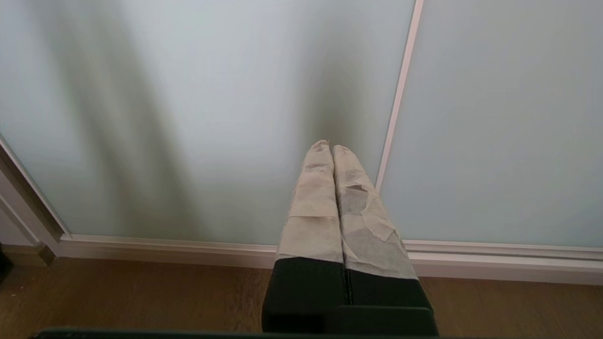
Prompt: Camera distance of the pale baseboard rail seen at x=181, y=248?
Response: Around 84.4 centimeters.

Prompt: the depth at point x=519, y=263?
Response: Around 77.9 centimeters.

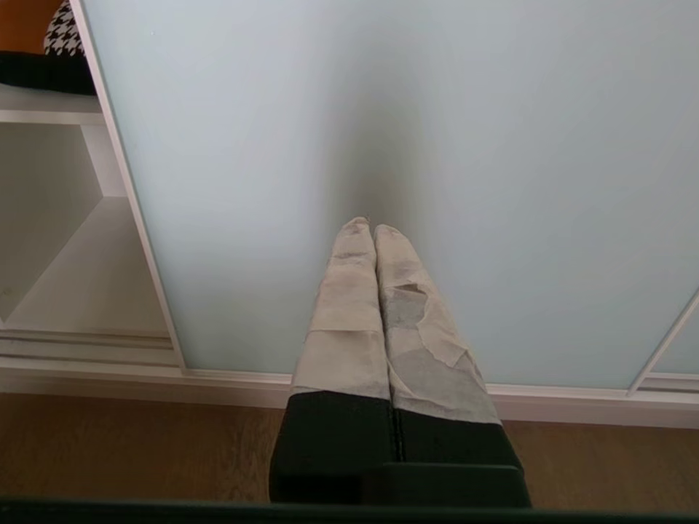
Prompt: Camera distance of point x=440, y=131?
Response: Around 54.4 centimeters.

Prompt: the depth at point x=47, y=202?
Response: Around 100.7 centimeters.

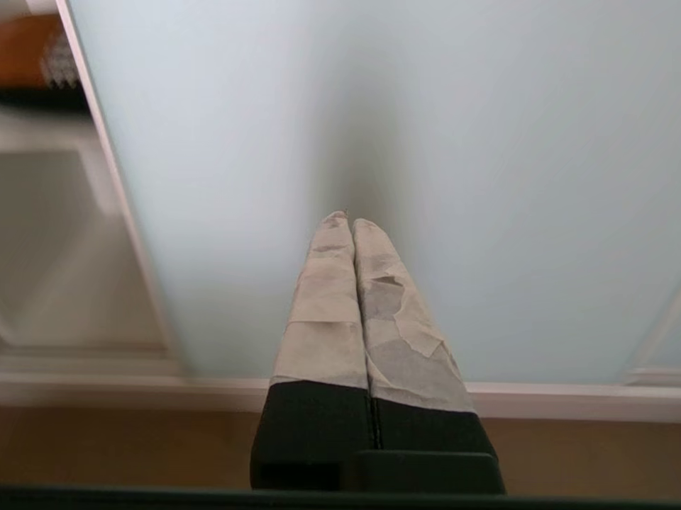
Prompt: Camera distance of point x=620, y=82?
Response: Around 51.0 centimeters.

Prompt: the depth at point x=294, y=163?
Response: Around 57.6 centimeters.

